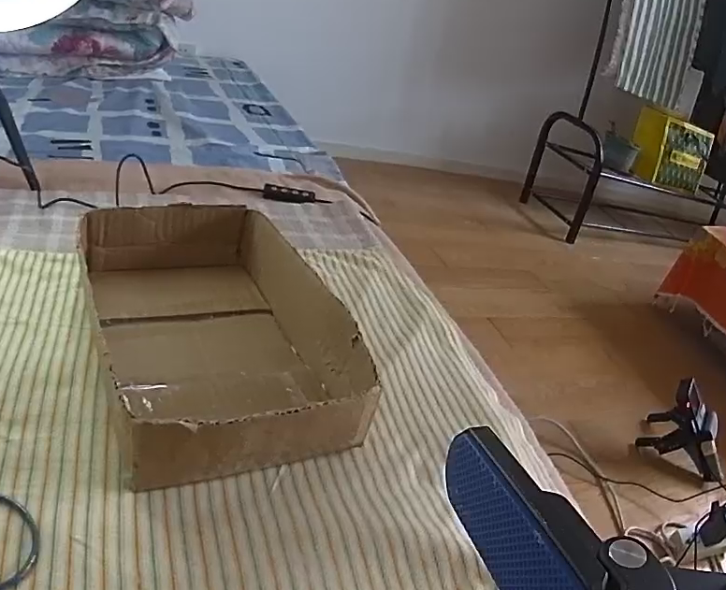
When the spot at (x=30, y=49) and the spot at (x=560, y=169) are compared by distance to the camera, the closer is the spot at (x=30, y=49).
The range from the camera to the spot at (x=102, y=79) is one hundred sixteen centimetres.
From the viewpoint of this photo, the spot at (x=515, y=278) is one hundred fifty-four centimetres away.
Measured from the camera, the spot at (x=329, y=496) is thirty-six centimetres away.
